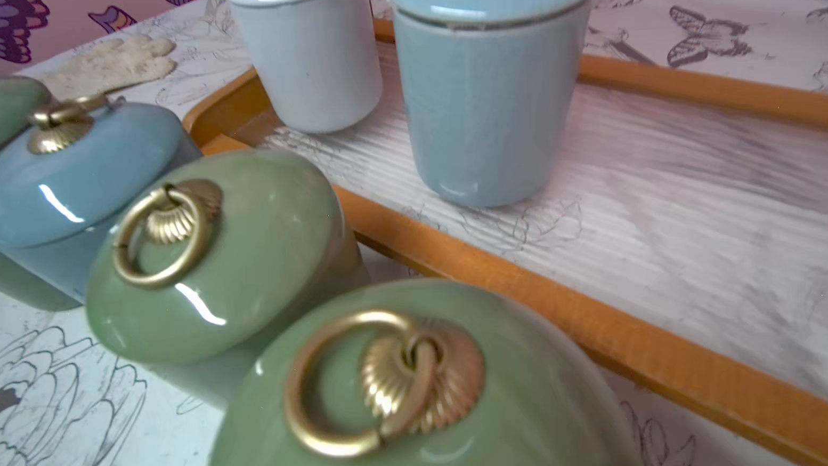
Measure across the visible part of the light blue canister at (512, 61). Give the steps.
True size ≈ 7.2 cm
Opposite edges: (401, 79), (580, 51)
Size in pixels = sqrt((580 - 401)^2 + (79 - 51)^2) = 181 px
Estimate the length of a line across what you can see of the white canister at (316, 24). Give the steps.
True size ≈ 7.1 cm
Opposite edges: (250, 53), (368, 3)
Size in pixels = sqrt((368 - 250)^2 + (53 - 3)^2) = 128 px
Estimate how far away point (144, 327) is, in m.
0.09
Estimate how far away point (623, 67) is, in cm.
24.3
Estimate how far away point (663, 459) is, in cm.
12.4
